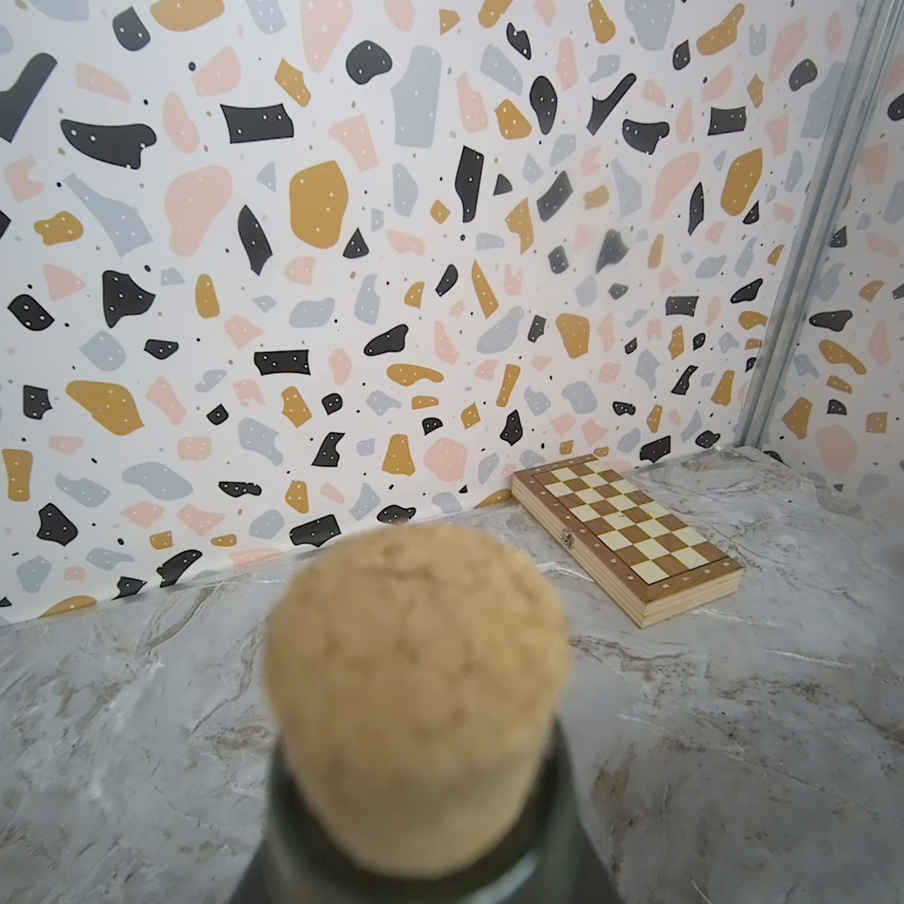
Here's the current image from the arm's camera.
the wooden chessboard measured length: 24.0 cm
